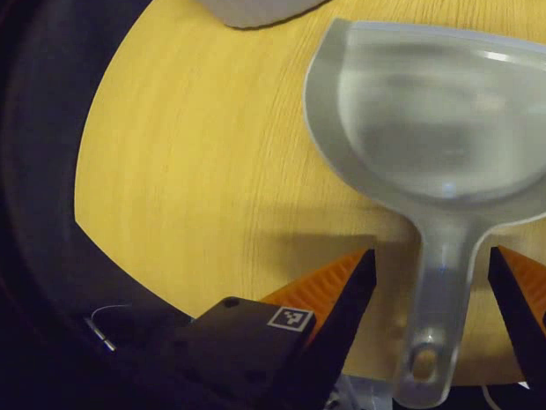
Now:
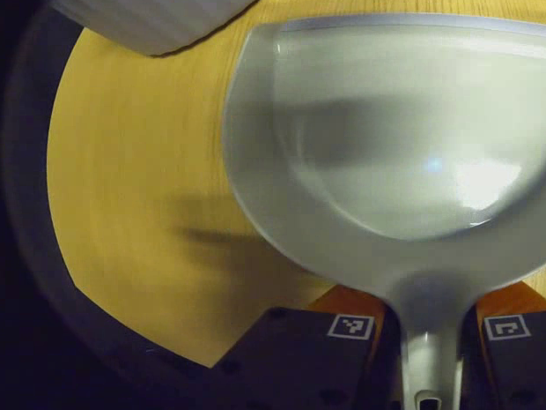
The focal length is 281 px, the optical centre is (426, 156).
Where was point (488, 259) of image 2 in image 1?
[473, 220]
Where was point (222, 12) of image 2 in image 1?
[299, 4]
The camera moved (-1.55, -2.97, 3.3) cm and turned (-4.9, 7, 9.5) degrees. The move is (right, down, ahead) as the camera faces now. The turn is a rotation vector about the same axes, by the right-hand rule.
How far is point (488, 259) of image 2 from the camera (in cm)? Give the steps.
Match in image 1: (473, 220)
Lens distortion: too large to triangulate
Depth by eye ≈ 11.7 cm
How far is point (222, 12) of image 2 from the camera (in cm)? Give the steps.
Match in image 1: (299, 4)
Lens distortion: too large to triangulate
Depth by eye ≈ 12.9 cm
